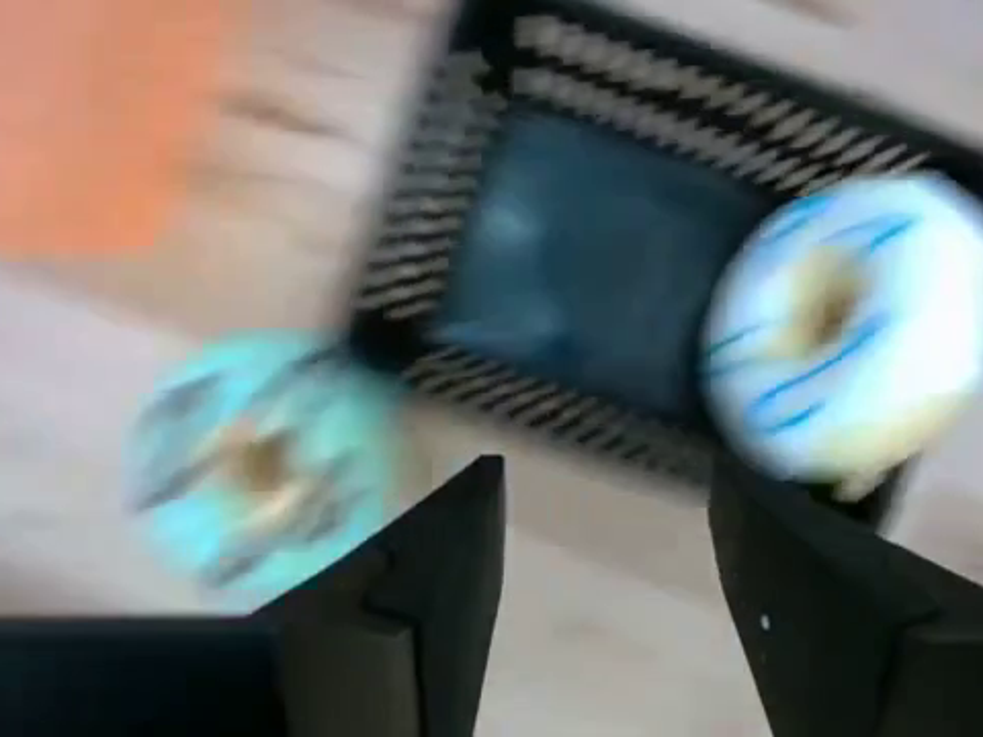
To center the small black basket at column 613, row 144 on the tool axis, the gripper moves 1.2 centimetres to the right and 4.9 centimetres up.
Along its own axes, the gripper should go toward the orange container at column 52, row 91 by 18.3 centimetres to the left and 6.7 centimetres up.
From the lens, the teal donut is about 22.4 centimetres away.
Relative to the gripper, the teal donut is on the left.
